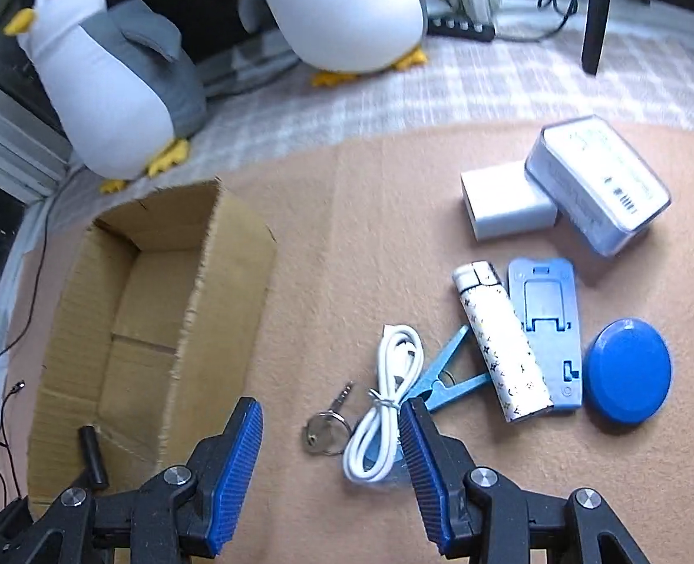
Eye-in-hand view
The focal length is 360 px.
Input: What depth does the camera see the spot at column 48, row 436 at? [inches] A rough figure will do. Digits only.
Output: 8
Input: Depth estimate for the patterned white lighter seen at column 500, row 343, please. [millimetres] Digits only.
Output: 152
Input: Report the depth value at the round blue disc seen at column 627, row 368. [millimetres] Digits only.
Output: 129
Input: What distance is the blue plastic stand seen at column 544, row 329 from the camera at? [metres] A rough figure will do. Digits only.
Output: 0.16
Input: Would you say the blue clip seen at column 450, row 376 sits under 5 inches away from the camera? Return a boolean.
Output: false
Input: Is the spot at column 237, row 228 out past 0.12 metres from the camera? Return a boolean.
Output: true
